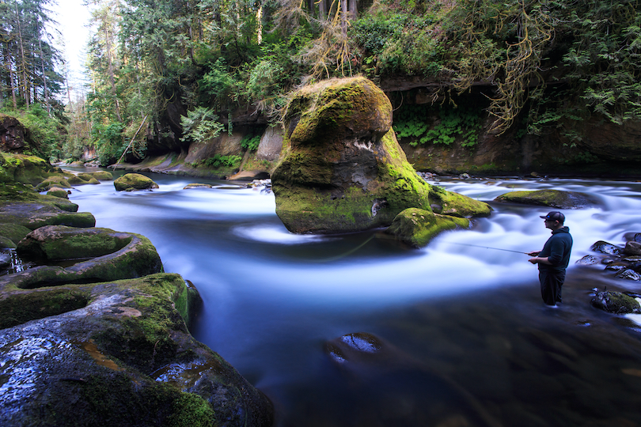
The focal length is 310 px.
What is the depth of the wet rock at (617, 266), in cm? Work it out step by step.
Opposite edges: (604, 269), (629, 264)
Physical size ≈ 35.0 cm
Apparent size = √((629 − 604)² + (269 − 264)²) = 25 px
Depth = focal length × physical size ÷ apparent size = 310 × 35.0 ÷ 25 = 434.0 cm
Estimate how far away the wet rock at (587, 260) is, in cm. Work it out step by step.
Opposite edges: (576, 261), (599, 261)
Physical size ≈ 34.3 cm
Apparent size = 599 − 576 = 23 px
Depth = focal length × physical size ÷ apparent size = 310 × 34.3 ÷ 23 = 462.3 cm
